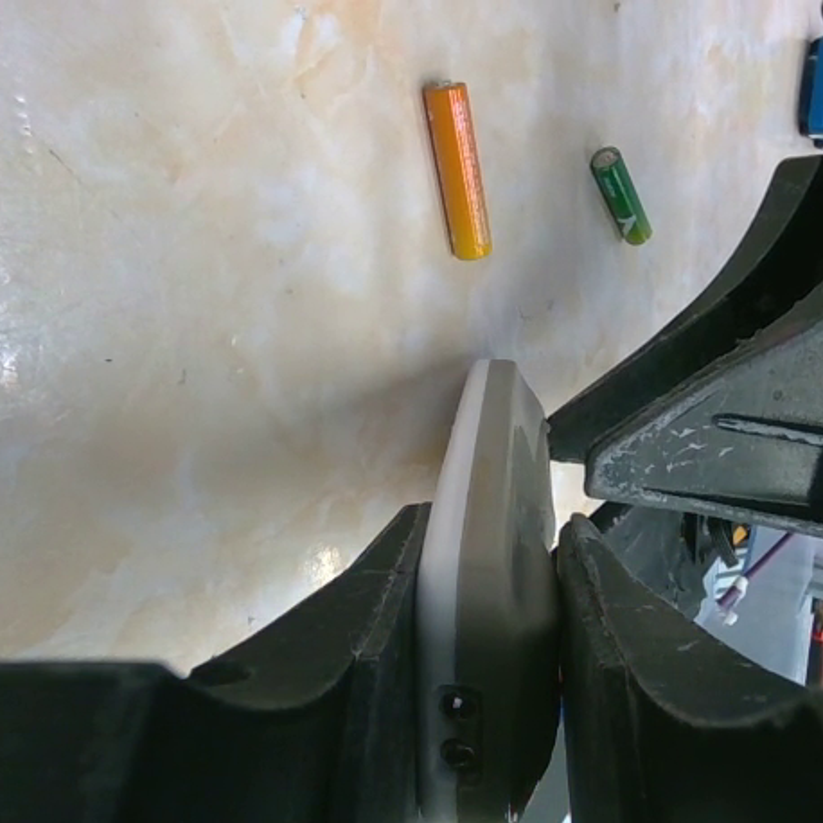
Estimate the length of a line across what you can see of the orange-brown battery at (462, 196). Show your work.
Physical size: about 4.3 cm
Edges: (443, 84), (473, 259)
Apparent size = sqrt((473 - 443)^2 + (259 - 84)^2) = 178 px
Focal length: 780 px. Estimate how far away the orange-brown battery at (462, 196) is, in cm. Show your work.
Distance = focal length * physical size / apparent size = 780 * 4.3 / 178 = 18.8 cm
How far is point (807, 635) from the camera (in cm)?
86.5
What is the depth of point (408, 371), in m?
0.201
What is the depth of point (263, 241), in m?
0.155
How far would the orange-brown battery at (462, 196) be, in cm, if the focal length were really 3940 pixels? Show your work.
Distance = focal length * physical size / apparent size = 3940 * 4.3 / 178 = 95.2 cm
